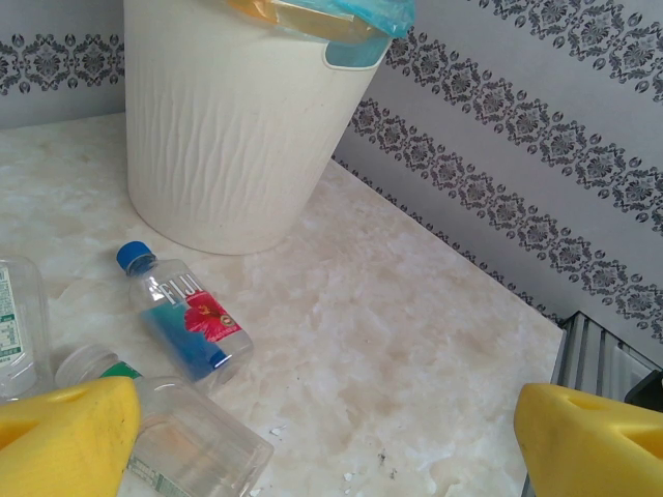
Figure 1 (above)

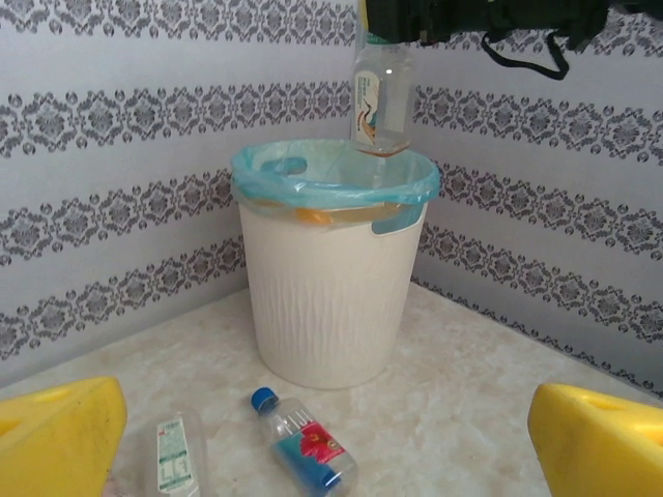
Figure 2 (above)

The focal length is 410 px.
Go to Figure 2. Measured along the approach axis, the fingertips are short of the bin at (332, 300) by 34.6 cm.
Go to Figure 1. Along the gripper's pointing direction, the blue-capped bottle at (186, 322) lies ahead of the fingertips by 20.6 cm.
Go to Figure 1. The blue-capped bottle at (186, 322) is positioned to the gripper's left.
